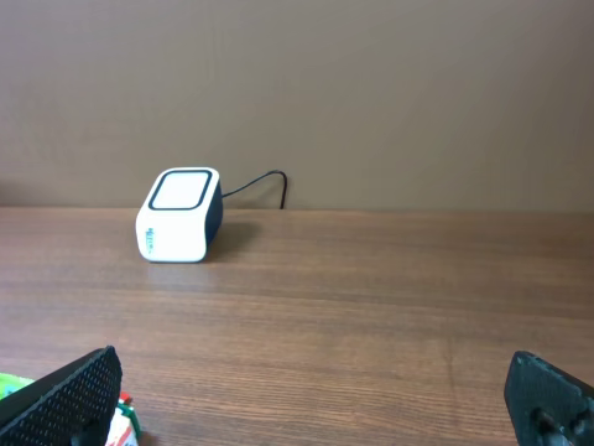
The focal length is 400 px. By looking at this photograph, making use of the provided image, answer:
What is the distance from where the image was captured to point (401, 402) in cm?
30.2

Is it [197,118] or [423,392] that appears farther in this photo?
[197,118]

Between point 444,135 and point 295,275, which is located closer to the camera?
point 295,275

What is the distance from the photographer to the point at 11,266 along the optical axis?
1.755 ft

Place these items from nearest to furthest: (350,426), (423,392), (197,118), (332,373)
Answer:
1. (350,426)
2. (423,392)
3. (332,373)
4. (197,118)

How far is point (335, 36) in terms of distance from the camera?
52.3cm

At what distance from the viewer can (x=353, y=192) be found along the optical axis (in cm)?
61.8

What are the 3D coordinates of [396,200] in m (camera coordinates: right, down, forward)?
(0.154, -0.035, 0.612)

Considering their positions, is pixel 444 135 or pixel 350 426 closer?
pixel 350 426

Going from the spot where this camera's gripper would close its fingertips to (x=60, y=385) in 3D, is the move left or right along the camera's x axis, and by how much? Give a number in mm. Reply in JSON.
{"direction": "left", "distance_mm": 47}

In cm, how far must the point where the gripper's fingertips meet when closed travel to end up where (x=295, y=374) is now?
25.7

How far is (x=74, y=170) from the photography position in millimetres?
690

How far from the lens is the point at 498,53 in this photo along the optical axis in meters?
0.497

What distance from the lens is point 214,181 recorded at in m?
0.543

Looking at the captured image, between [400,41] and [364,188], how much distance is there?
0.211 metres

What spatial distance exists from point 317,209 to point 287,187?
0.193ft

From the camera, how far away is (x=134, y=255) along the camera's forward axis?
54.0 centimetres

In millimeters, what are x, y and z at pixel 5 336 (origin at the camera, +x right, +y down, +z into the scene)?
(-288, 112, 407)

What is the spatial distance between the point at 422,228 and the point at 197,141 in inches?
14.27

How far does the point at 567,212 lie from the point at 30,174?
34.40 inches

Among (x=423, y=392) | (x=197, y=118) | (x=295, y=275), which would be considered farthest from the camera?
(x=197, y=118)

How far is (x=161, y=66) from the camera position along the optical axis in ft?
1.915

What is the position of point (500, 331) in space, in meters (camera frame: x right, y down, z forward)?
(0.189, 0.100, 0.363)

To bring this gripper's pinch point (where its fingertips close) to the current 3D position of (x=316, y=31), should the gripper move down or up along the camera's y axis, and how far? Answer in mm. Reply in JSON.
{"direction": "up", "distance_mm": 286}

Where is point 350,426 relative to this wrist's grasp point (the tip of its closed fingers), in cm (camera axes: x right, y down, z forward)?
(3.5, 11.2, 19.2)

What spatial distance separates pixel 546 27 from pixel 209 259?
1.661 ft

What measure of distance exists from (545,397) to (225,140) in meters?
0.585
